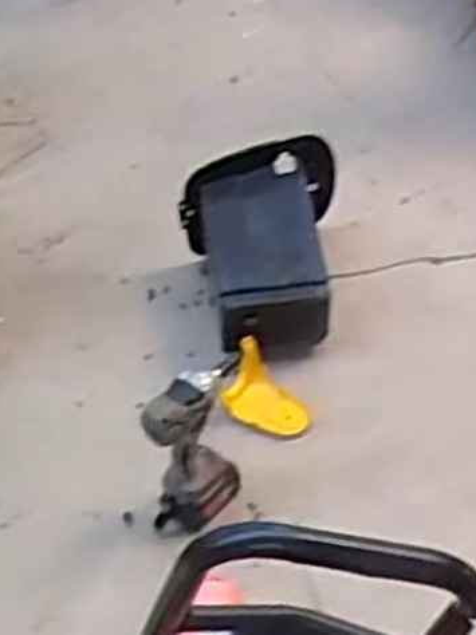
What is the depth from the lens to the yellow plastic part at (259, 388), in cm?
163.3
